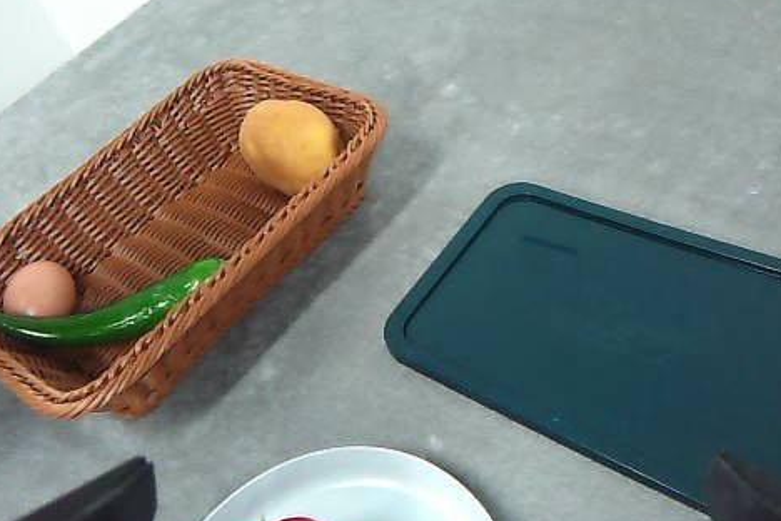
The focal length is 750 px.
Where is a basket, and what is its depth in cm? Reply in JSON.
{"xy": [167, 196], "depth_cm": 58.6}
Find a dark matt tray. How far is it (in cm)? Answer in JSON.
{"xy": [656, 346], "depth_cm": 42.3}
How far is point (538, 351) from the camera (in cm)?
43.8
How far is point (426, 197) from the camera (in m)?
0.544
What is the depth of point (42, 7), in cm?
137.0
